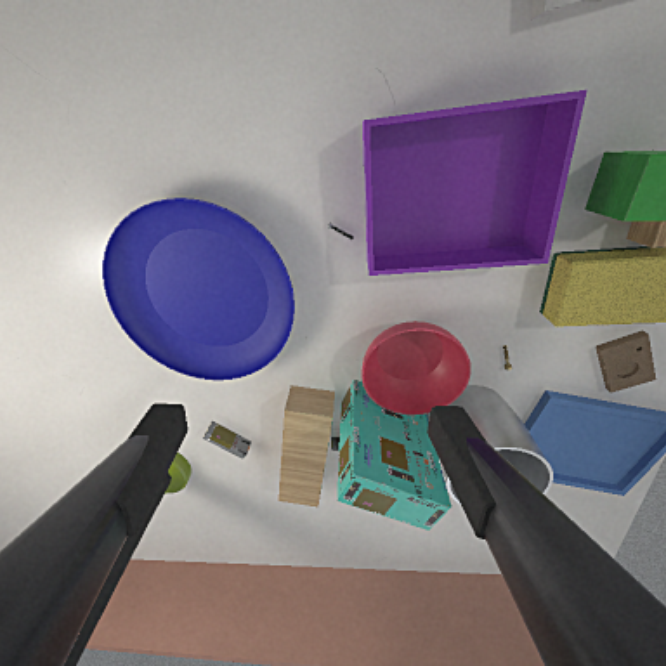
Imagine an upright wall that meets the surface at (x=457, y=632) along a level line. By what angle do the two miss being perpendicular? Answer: about 90 deg
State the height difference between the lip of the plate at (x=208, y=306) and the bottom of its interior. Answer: about 2.5 cm
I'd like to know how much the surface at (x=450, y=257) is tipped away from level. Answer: about 86 deg
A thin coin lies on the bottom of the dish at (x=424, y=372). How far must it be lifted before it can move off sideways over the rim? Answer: about 4.0 cm
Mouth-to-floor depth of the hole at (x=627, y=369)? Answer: about 0.4 cm
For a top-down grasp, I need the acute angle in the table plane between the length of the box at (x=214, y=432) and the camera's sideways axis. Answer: about 35 deg
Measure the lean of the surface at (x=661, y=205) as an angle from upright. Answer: about 90 deg
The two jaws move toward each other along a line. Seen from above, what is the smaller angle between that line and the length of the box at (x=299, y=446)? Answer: about 86 deg
